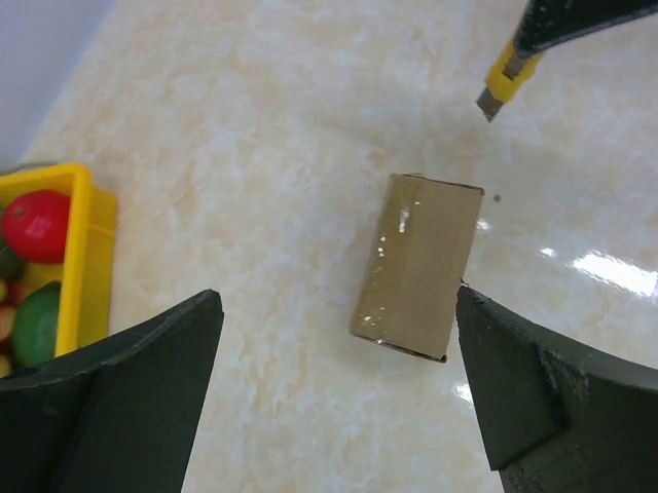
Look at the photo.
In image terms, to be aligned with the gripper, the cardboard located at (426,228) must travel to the left.
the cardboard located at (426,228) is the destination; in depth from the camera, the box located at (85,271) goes closer
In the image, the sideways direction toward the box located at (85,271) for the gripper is left.
